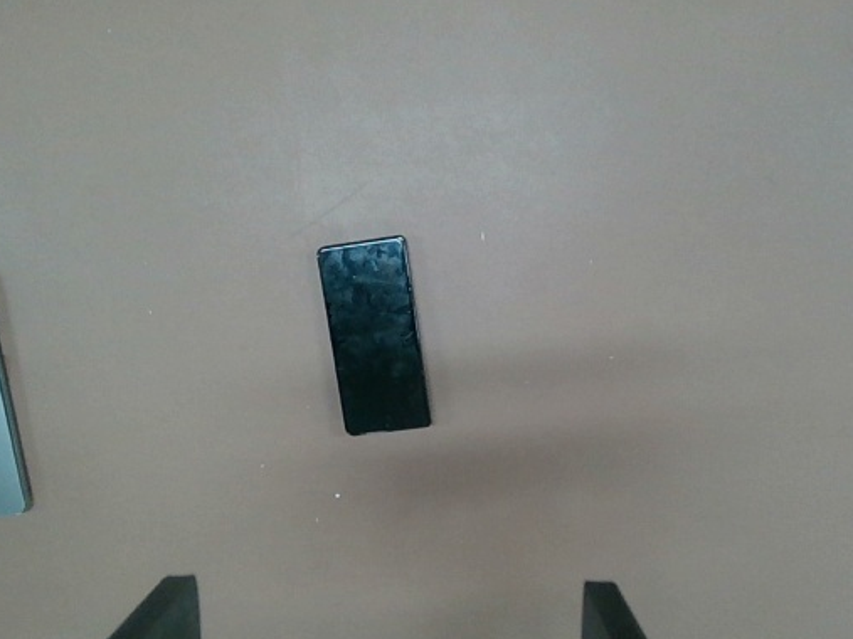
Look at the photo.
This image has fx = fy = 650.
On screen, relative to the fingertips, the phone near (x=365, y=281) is higher.
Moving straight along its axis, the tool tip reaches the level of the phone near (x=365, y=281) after 15 inches.
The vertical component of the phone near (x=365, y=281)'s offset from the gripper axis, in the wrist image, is 3 inches up.
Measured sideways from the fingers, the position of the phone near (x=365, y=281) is 2 inches to the left.
